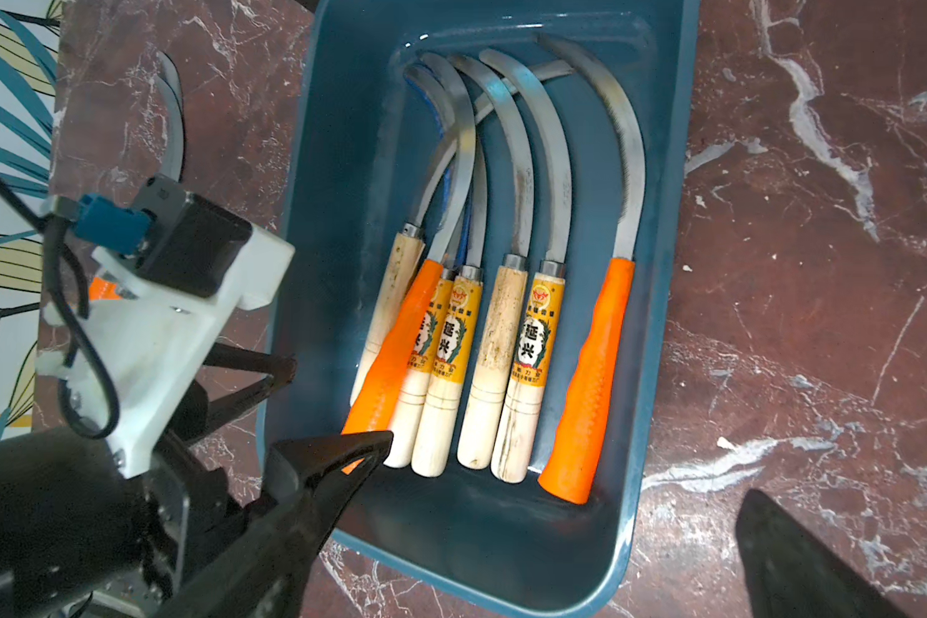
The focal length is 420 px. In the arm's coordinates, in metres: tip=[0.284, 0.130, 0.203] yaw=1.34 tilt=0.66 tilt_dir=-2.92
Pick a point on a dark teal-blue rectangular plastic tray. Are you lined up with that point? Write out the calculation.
Dark teal-blue rectangular plastic tray: at (356, 97)
Spot straight below the gripper: (619, 395)
Error right in the image ≈ -0.187 m
Error up in the image ≈ 0.201 m
Image right, in the arm's axes = (cos(yaw), sin(yaw)) = (cos(1.34), sin(1.34)) = (0.229, 0.973)
Image up, in the arm's axes = (-sin(yaw), cos(yaw)) = (-0.973, 0.229)
Move = error right * image right + error up * image up = -0.187 * (0.229, 0.973) + 0.201 * (-0.973, 0.229) = (-0.238, -0.136) m
New position = tip + move = (0.284, 0.130) + (-0.238, -0.136) = (0.046, -0.006) m
Distance to move = sqrt((-0.238)^2 + (-0.136)^2) = 0.274 m
Lined up (within 0.02 m)? 0.274 >= 0.02, so no
